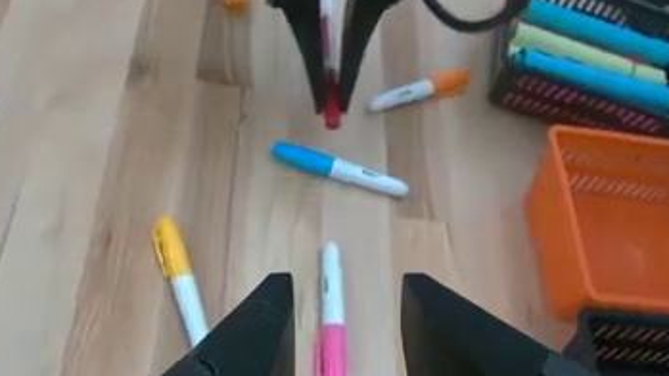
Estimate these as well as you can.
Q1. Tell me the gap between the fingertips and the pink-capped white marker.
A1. 23.2 cm

